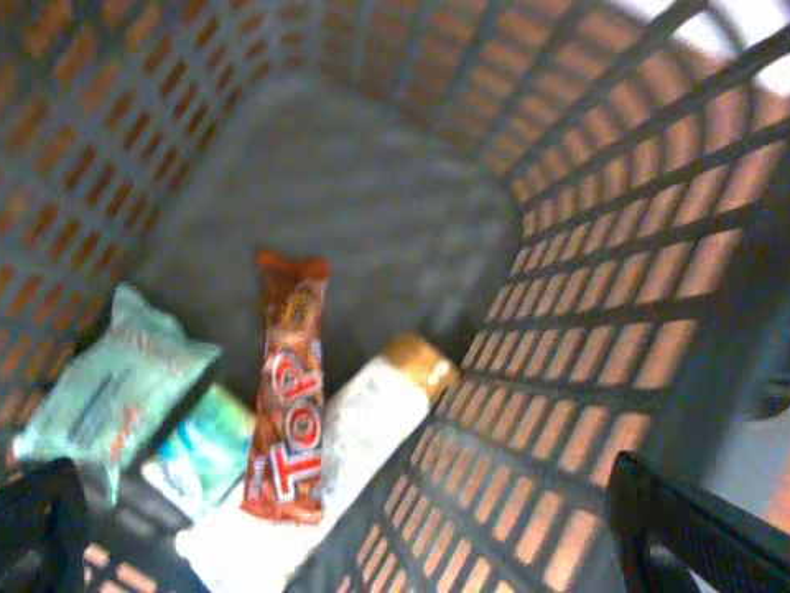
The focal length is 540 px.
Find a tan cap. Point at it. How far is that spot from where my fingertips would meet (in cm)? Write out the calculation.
Where the fingertips would meet: pixel (343, 486), depth ≈ 9.5 cm
Tan cap: pixel (415, 356), depth ≈ 34.0 cm
Forward = object depth - fingertip depth = 34.0 - 9.5 = 24.5 cm
Right of the fingertips ≈ 4.3 cm
Down from the fingertips ≈ 0.4 cm
Distance = √(forward² + right² + down²) = √(24.5² + 4.3² + 0.4²) = 24.9 cm
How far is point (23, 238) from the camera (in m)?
0.26
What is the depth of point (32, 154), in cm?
23.7
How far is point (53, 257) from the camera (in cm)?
29.0
